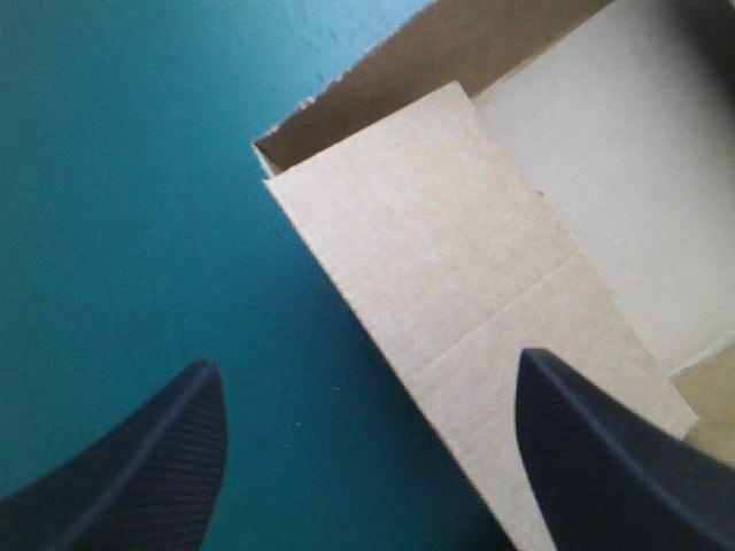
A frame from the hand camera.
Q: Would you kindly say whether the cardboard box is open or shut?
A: It is open.
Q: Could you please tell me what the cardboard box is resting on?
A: The cardboard box is on a smooth teal surface.
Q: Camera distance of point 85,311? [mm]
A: about 349 millimeters
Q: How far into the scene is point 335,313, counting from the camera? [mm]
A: about 325 millimeters
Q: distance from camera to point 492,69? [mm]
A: about 295 millimeters
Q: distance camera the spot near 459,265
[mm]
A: about 221 millimeters
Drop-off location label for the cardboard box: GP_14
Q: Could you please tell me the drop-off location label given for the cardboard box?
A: GP_14
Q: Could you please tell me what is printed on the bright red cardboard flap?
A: The flap is light brown, not red, and looks blank.
